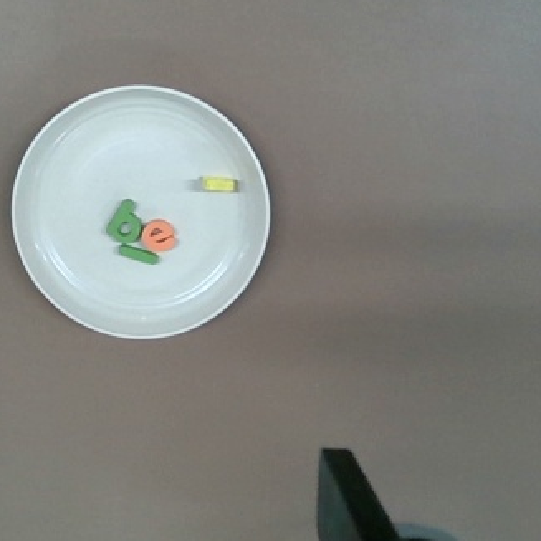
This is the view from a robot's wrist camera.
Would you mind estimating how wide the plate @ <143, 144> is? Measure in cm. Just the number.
19.7
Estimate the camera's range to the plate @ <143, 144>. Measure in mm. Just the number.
496
